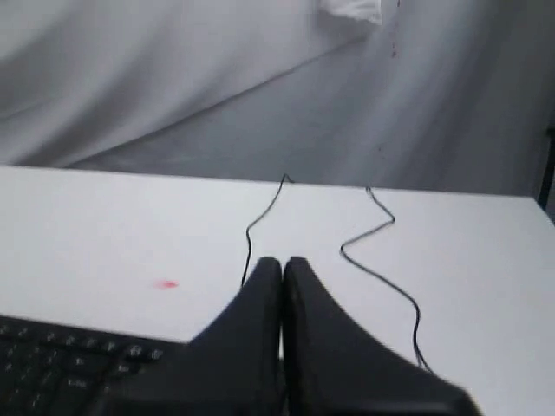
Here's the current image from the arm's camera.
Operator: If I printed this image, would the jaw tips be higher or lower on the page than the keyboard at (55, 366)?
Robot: higher
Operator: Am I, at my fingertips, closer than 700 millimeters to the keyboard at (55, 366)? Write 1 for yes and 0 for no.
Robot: 1
